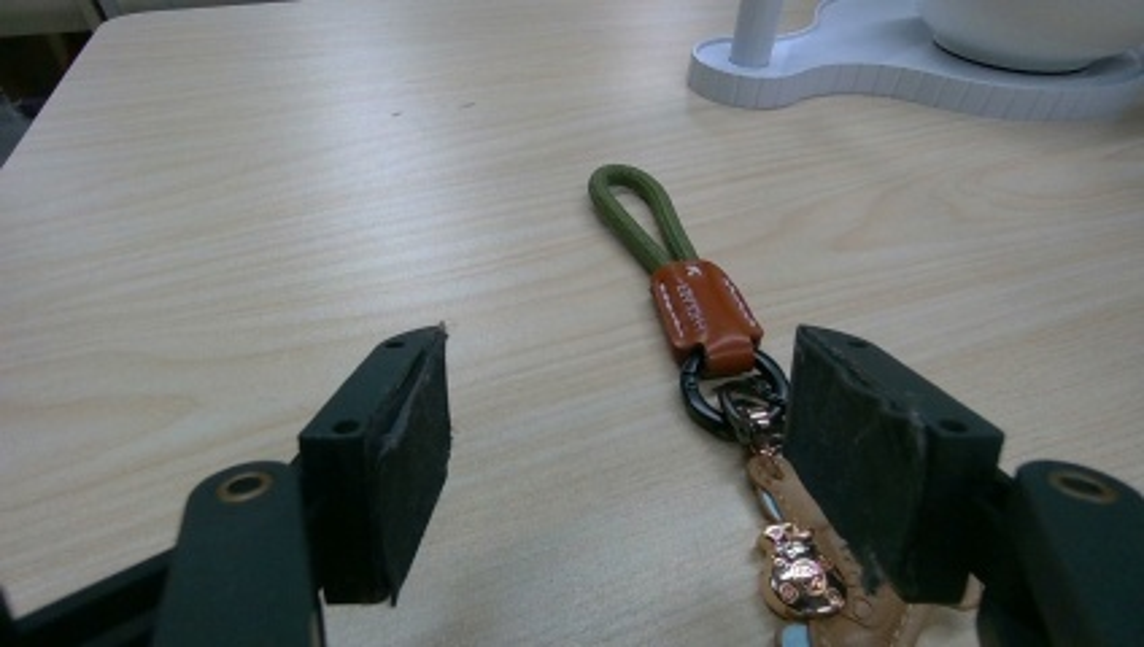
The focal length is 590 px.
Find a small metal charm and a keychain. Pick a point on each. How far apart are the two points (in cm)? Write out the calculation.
Small metal charm: pixel (805, 597), depth ≈ 11.1 cm
Keychain: pixel (840, 613), depth ≈ 11.0 cm
Difference across the image ≈ 0.7 cm
Depth difference = 11.1 − 11.0 = 0.1 cm
Straight-line distance = √(difference across the image² + depth difference²) = √(0.7² + 0.1²) = 0.7 cm
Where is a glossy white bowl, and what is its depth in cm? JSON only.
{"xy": [1015, 33], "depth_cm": 27.3}
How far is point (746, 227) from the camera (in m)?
0.21
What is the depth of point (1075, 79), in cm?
28.5
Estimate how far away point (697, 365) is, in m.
0.15
